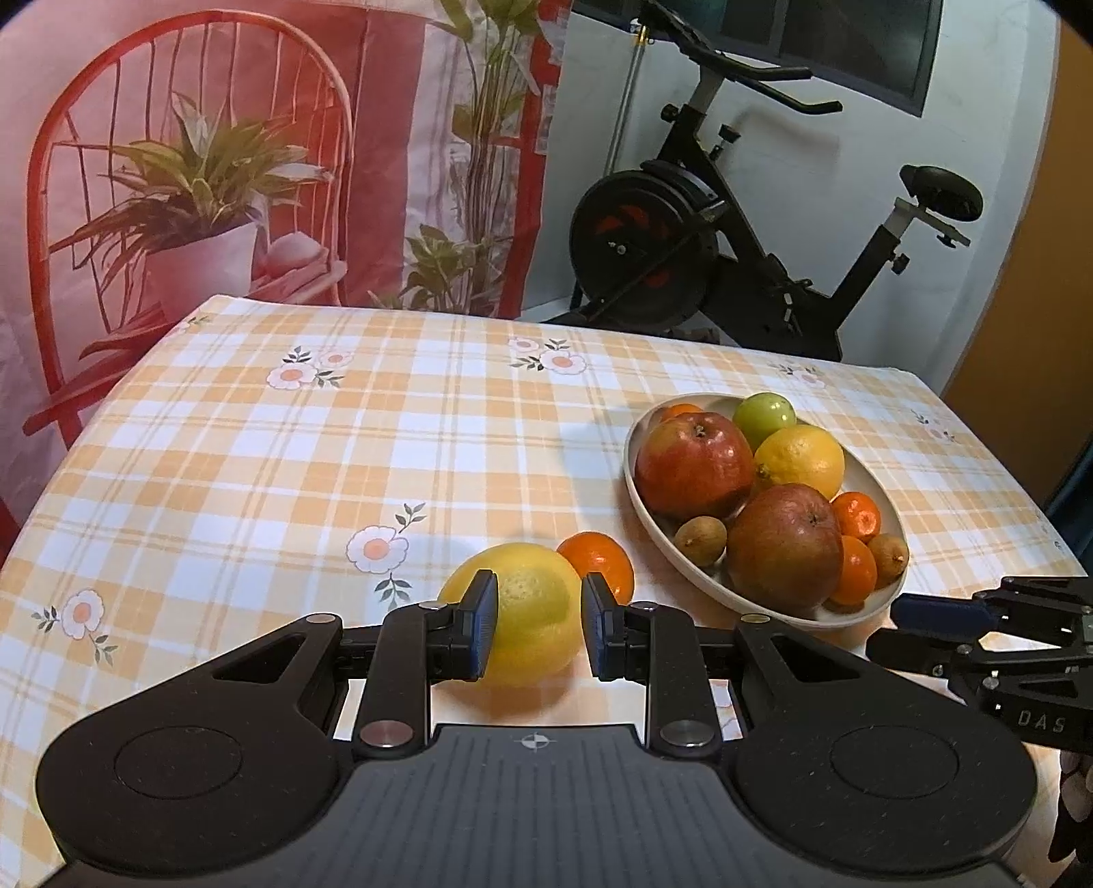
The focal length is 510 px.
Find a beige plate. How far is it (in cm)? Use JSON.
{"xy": [859, 479], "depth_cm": 31.3}
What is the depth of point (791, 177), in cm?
116.5
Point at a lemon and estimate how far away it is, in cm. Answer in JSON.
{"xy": [537, 636], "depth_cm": 17.5}
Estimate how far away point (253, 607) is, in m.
0.202
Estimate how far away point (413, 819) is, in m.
0.045
